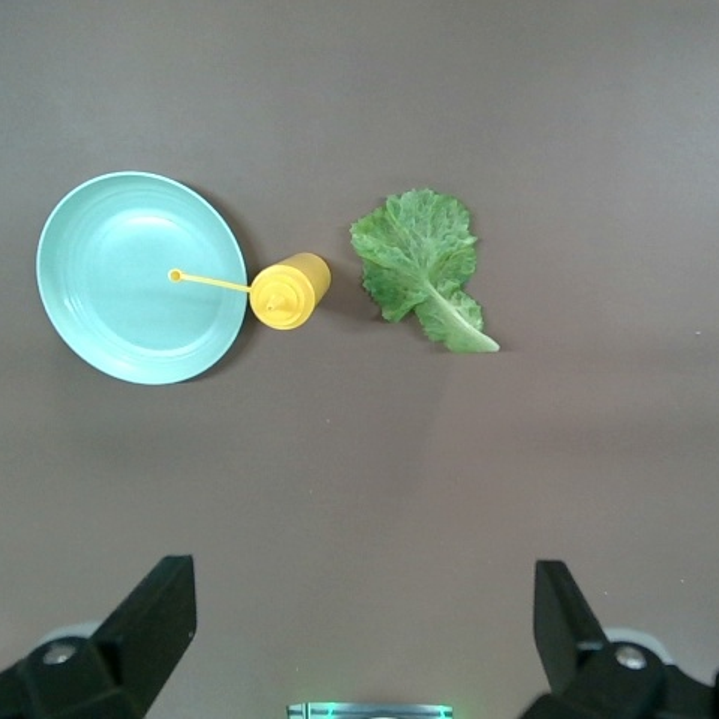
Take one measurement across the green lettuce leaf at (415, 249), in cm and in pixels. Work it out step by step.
Real size ≈ 14.0 cm
Edge pixels: (404, 193), (434, 340)
Apparent size = √((434 − 404)² + (340 − 193)²) = 150 px
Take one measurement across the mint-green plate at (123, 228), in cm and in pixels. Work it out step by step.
Real size ≈ 19.9 cm
Edge pixels: (141, 173), (141, 382)
Apparent size = 382 − 173 = 209 px
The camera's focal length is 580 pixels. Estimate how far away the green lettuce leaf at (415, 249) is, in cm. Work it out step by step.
Depth = focal length × real size ÷ apparent size = 580 × 14.0 ÷ 150 = 54.1 cm
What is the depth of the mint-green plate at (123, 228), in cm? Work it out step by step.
Depth = focal length × real size ÷ apparent size = 580 × 19.9 ÷ 209 = 55.2 cm
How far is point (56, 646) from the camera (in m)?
0.109
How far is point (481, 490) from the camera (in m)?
0.615
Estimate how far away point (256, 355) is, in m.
0.583
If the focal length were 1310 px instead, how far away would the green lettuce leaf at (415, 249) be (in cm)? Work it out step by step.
Depth = focal length × real size ÷ apparent size = 1310 × 14.0 ÷ 150 = 122.3 cm
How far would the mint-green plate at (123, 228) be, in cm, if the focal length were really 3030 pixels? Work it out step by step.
Depth = focal length × real size ÷ apparent size = 3030 × 19.9 ÷ 209 = 288.5 cm
